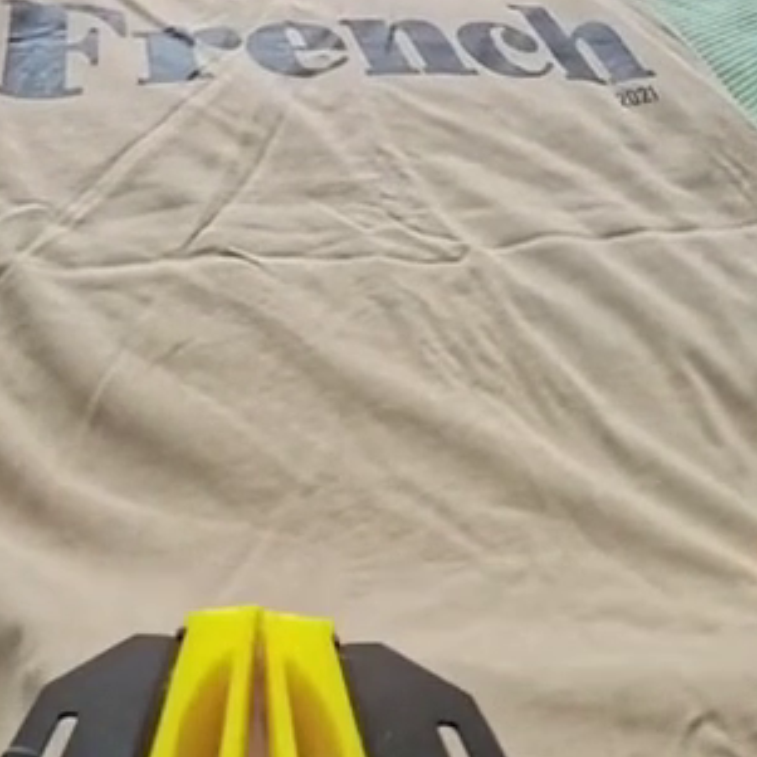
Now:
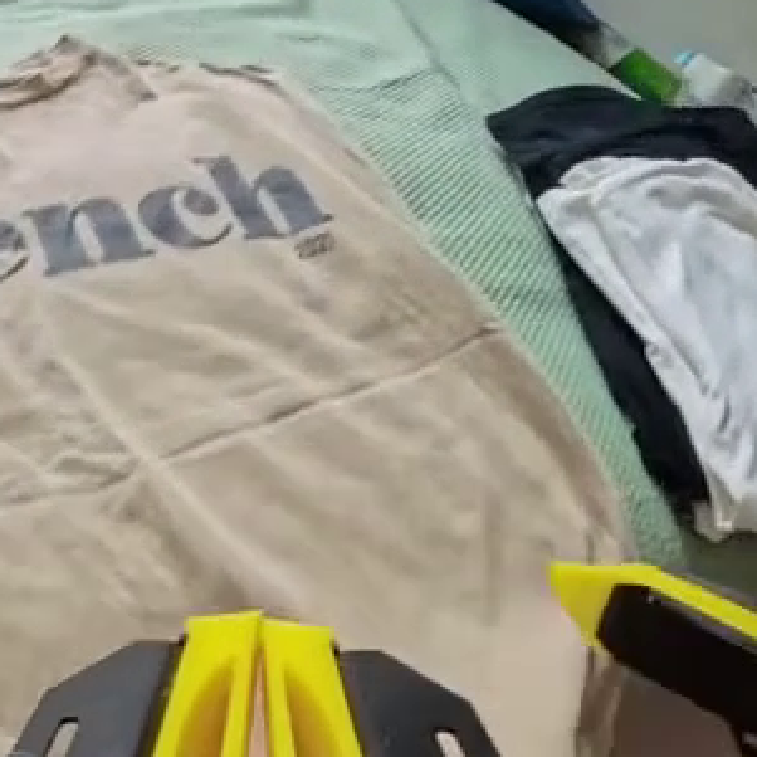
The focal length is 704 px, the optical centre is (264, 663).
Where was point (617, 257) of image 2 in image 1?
out of view
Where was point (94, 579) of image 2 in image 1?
[417, 337]
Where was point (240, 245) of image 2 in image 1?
[562, 82]
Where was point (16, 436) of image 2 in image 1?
[339, 202]
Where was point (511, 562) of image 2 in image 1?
out of view
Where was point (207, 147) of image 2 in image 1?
out of view
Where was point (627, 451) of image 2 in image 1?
out of view
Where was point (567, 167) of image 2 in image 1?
out of view
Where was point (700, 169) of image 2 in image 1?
out of view
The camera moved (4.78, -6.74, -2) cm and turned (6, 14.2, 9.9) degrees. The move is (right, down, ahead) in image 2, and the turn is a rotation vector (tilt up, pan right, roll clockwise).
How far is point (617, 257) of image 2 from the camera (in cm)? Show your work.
Same point in image 1: out of view, so can't triangulate
Estimated depth ≈ 42.1 cm
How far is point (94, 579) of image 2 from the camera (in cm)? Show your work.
Same point in image 1: (417, 337)
Lens distortion: too large to triangulate
Estimated depth ≈ 29.6 cm
